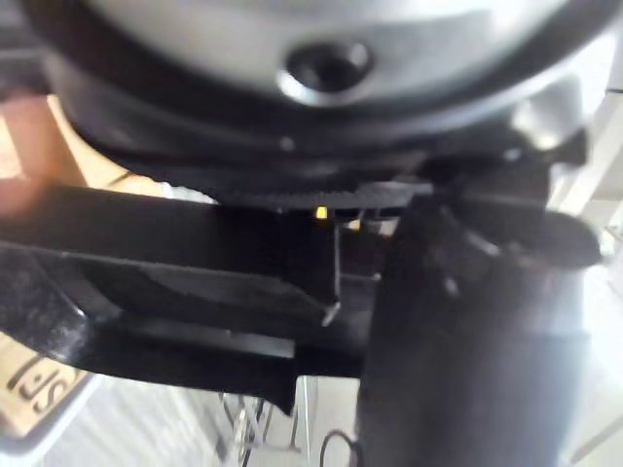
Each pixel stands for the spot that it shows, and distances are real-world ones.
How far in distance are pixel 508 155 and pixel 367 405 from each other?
0.058 m

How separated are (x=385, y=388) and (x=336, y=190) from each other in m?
0.044

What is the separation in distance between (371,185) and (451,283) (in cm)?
2.6

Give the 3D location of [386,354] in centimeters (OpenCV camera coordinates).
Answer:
(1.3, 2.2, 6.4)

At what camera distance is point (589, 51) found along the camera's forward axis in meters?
0.035

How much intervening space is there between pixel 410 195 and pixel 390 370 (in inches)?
1.47

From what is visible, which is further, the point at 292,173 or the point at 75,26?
the point at 292,173

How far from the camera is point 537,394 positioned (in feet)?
0.140

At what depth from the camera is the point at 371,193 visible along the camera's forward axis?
0.068 metres

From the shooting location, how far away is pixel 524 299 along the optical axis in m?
0.042

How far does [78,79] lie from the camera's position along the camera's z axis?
0.140 ft

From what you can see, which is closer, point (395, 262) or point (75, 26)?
point (75, 26)

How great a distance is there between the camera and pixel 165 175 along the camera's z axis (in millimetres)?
69

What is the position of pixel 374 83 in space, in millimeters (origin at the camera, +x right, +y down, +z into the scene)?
(7, -26, 44)

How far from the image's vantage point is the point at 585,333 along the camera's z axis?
0.043 metres

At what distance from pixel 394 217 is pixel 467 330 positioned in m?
0.082

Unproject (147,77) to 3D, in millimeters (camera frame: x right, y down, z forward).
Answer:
(-26, -26, 43)

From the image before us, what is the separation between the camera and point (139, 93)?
0.146ft

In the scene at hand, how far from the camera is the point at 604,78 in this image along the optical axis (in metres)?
0.039
